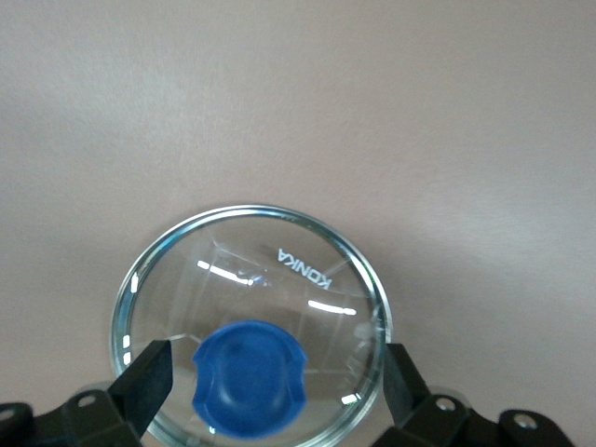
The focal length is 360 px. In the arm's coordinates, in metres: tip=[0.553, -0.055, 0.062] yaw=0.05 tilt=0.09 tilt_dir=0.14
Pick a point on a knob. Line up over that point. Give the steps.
Knob: at (250, 377)
Spot straight below the gripper: (277, 348)
Offset right in the image ~ -0.014 m
Offset up in the image ~ -0.014 m
Image right, in the arm's axes = (cos(yaw), sin(yaw)) = (cos(0.05), sin(0.05)) = (0.999, 0.050)
Image up, in the arm's axes = (-sin(yaw), cos(yaw)) = (-0.050, 0.999)
Move = offset right * image right + offset up * image up = -0.014 * (0.999, 0.050) + (-0.014) * (-0.050, 0.999) = (-0.013, -0.015) m
Target = tip + move = (0.553, -0.055) + (-0.013, -0.015) = (0.540, -0.070) m
Distance to move = sqrt((-0.013)**2 + (-0.015)**2) = 0.01985 m
Lined up before the move (within 0.02 m)? 0.01985 < 0.02, so yes
